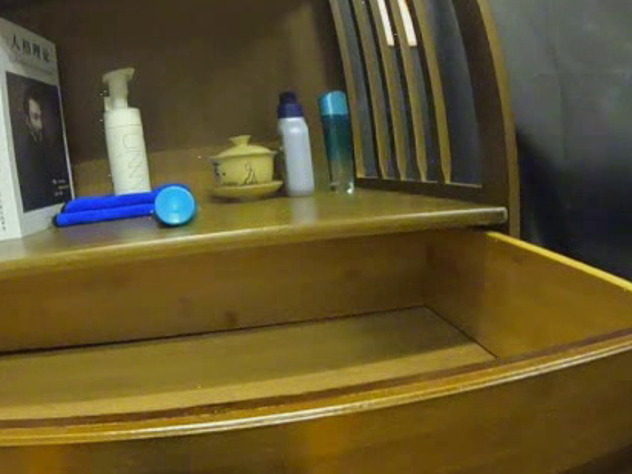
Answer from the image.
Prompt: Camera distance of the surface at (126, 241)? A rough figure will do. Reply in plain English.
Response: 13 in from the camera.

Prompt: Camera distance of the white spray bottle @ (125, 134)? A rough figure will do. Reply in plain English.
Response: 21 in from the camera.

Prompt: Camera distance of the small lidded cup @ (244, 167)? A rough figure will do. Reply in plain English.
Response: 22 in from the camera.

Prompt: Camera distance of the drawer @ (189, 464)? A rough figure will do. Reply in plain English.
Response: 4 in from the camera.

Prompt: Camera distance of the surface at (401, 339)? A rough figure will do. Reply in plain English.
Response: 17 in from the camera.

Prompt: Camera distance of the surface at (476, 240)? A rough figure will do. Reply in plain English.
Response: 16 in from the camera.

